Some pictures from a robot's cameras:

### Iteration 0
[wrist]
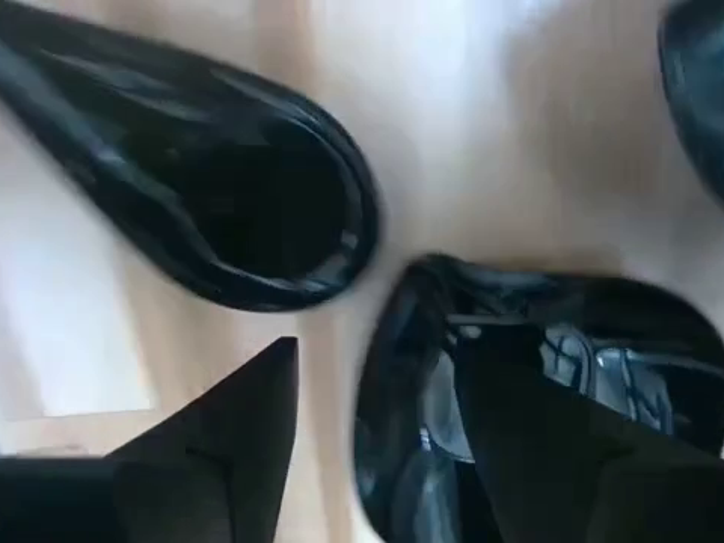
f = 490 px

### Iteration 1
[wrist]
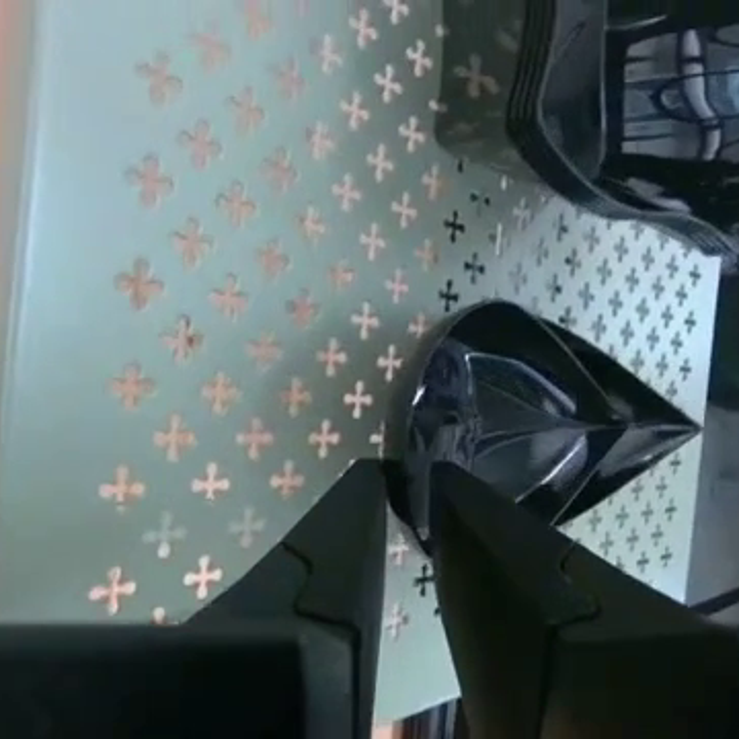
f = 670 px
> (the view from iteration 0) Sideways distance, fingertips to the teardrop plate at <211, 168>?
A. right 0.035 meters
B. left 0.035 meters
B
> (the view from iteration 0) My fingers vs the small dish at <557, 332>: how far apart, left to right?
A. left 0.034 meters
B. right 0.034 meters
B
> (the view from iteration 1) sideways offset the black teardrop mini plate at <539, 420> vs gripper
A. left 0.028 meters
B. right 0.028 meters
B
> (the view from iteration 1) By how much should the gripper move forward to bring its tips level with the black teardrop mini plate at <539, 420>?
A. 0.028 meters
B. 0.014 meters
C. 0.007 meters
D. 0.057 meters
A
